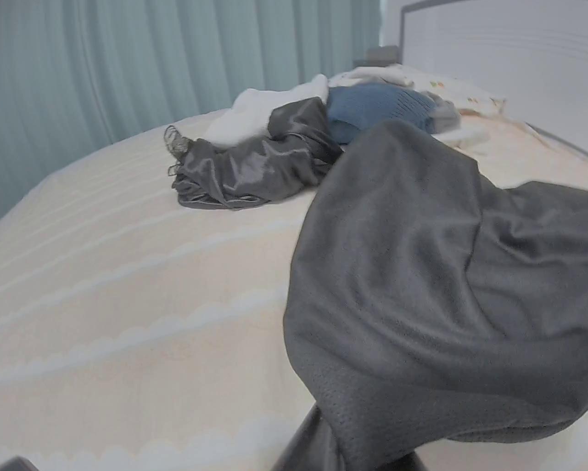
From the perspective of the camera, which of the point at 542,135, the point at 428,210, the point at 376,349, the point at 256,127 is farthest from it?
the point at 542,135

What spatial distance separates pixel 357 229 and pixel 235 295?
0.090 meters

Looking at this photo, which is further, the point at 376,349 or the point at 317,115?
the point at 317,115

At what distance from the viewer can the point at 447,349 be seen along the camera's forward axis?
8.5 centimetres

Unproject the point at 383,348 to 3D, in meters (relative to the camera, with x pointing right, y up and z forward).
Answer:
(0.039, -0.051, 0.095)

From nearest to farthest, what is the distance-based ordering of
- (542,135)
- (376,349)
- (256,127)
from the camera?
1. (376,349)
2. (256,127)
3. (542,135)

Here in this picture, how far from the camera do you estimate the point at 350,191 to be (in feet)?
0.566

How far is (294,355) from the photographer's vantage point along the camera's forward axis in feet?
0.346

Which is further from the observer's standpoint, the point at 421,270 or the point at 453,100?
the point at 453,100

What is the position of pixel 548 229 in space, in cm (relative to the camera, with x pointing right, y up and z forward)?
(17.9, 1.2, 11.0)

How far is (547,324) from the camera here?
0.257 feet

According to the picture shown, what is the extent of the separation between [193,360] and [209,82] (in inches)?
60.95

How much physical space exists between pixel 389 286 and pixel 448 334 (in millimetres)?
41

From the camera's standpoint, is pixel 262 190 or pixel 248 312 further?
pixel 262 190

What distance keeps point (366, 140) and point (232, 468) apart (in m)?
0.231

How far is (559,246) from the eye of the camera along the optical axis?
102mm

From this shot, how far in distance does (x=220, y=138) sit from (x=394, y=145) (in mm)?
205

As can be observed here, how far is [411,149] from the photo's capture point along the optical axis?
0.177m

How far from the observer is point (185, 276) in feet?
0.575

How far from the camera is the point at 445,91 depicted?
0.543m

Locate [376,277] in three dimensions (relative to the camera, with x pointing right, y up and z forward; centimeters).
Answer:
(4.6, -2.3, 12.6)

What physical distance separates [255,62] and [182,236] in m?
1.421

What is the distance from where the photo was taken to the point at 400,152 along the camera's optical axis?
178 mm
